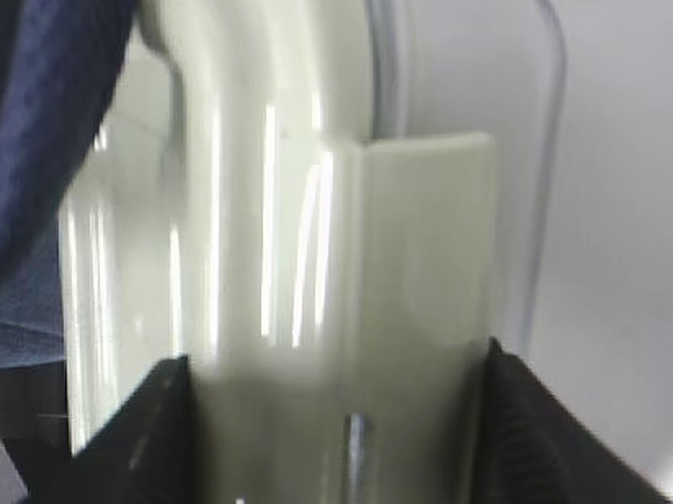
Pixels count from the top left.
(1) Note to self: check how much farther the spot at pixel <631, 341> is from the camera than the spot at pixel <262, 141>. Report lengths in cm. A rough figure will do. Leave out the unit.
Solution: 5
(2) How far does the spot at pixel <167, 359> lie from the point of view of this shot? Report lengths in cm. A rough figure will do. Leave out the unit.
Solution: 11
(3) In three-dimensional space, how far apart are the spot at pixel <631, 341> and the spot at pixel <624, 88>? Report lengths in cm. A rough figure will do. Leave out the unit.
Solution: 4
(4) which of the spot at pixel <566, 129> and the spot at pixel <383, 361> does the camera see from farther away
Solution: spot at pixel <566, 129>
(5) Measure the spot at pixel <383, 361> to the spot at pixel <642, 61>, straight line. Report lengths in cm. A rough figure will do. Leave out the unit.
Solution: 7
